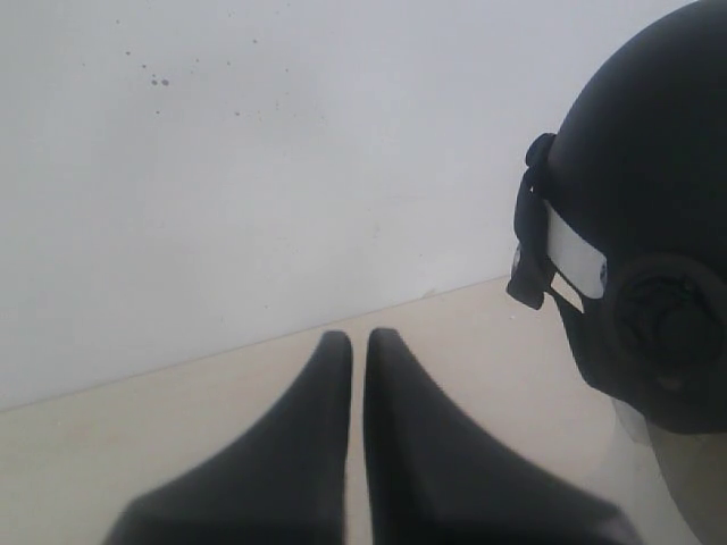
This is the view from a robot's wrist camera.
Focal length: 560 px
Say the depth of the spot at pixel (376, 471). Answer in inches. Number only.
4
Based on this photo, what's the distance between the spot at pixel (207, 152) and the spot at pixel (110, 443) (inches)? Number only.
12
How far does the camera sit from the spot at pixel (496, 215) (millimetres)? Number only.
762
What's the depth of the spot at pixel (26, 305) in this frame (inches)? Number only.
23
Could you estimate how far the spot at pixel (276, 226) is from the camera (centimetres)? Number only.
65
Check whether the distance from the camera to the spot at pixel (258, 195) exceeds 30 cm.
Yes.
